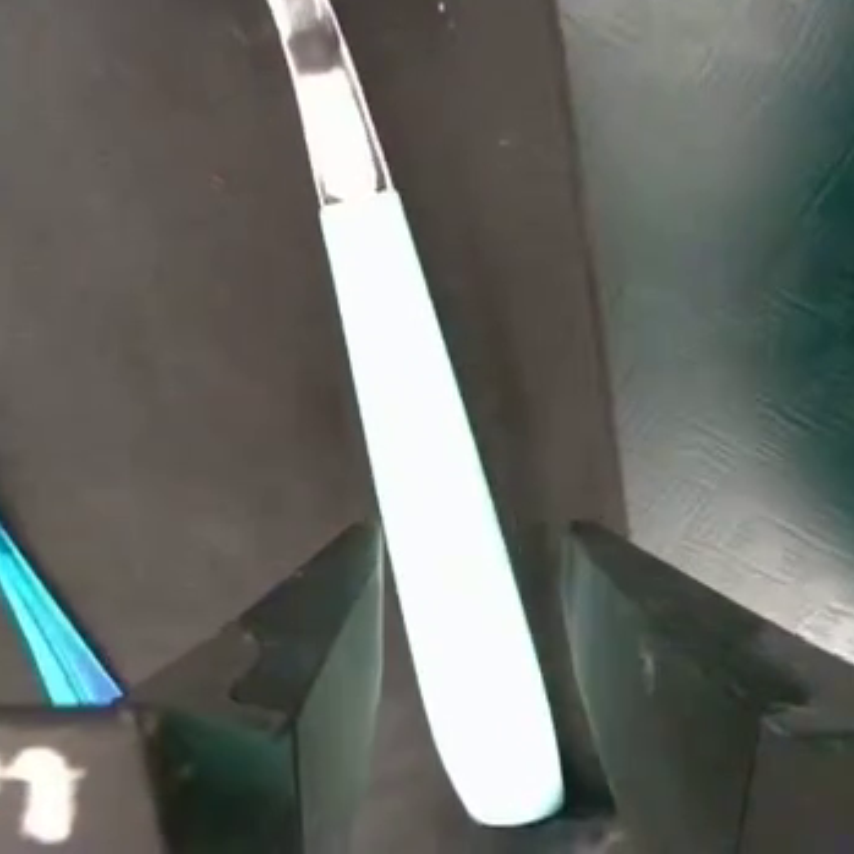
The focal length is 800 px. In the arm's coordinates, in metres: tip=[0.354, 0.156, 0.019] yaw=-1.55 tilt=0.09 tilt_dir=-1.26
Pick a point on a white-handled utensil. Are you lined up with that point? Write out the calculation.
White-handled utensil: at (417, 466)
Going straight down, the gripper lands at: (468, 520)
Error right in the picture ≈ -0.008 m
Error up in the picture ≈ 0.009 m
Picture right, in the arm's axes = (cos(yaw), sin(yaw)) = (cos(-1.55), sin(-1.55)) = (0.021, -1.000)
Picture up, in the arm's axes = (-sin(yaw), cos(yaw)) = (1.000, 0.021)
Move = error right × picture right + error up × picture up = -0.008 × (0.021, -1.000) + 0.009 × (1.000, 0.021) = (0.009, 0.008) m
New position = tip + move = (0.354, 0.156) + (0.009, 0.008) = (0.363, 0.164) m
Length of the move = √(0.009² + 0.008²) = 0.012 m
Lined up (within 0.02 m)? 0.012 < 0.02, so yes
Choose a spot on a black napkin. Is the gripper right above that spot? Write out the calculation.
Black napkin: at (113, 341)
Going straight down, the gripper lands at: (468, 520)
Error right in the picture ≈ -0.052 m
Error up in the picture ≈ 0.027 m
Picture right, in the arm's axes = (cos(yaw), sin(yaw)) = (cos(-1.55), sin(-1.55)) = (0.021, -1.000)
Picture up, in the arm's axes = (-sin(yaw), cos(yaw)) = (1.000, 0.021)
Move = error right × picture right + error up × picture up = -0.052 × (0.021, -1.000) + 0.027 × (1.000, 0.021) = (0.026, 0.053) m
New position = tip + move = (0.354, 0.156) + (0.026, 0.053) = (0.380, 0.209) m
Length of the move = √(0.026² + 0.053²) = 0.059 m
Lined up (within 0.02 m)? 0.059 ≥ 0.02, so no
